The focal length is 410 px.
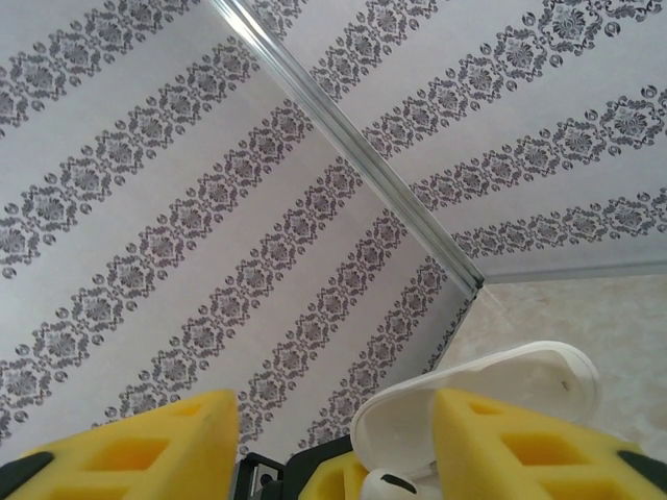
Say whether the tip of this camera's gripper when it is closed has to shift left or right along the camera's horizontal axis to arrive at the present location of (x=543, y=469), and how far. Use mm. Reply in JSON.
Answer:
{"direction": "right", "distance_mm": 30}

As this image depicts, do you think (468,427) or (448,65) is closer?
(468,427)

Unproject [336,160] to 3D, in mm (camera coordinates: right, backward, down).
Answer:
(4, -754, -172)

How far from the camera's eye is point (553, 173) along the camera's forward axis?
570 millimetres

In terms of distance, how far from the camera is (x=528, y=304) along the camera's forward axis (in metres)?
0.673

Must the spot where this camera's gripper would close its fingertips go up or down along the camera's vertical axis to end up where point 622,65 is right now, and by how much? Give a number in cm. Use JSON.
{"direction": "up", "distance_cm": 23.3}

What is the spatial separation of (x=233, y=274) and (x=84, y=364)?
0.234 meters

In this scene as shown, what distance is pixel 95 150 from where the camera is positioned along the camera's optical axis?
1.873ft

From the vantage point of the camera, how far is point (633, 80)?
428mm

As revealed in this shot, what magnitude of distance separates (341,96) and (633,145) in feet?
1.430

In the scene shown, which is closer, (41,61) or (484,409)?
(484,409)

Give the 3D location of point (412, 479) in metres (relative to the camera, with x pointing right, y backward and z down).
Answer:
(0.020, -0.102, 0.057)

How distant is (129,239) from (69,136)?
15.9cm

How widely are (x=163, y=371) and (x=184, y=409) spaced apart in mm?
565

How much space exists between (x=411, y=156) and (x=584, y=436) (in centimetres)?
68.6

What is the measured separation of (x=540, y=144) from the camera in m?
0.549

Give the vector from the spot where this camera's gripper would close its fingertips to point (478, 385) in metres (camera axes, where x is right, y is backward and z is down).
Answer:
(0.034, -0.005, -0.004)

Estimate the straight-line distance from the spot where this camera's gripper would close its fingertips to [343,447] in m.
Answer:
0.040

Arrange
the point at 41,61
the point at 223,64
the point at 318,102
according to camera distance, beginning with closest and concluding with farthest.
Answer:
1. the point at 41,61
2. the point at 223,64
3. the point at 318,102

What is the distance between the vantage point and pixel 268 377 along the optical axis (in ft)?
2.147

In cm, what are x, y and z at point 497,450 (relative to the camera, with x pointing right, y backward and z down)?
(2.6, -6.4, 3.1)

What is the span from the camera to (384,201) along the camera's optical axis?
0.796 m

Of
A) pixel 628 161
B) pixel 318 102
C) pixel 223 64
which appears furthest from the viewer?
pixel 318 102

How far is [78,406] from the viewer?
53.2cm

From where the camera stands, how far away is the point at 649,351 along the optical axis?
472 mm

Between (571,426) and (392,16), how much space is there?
58.4 centimetres
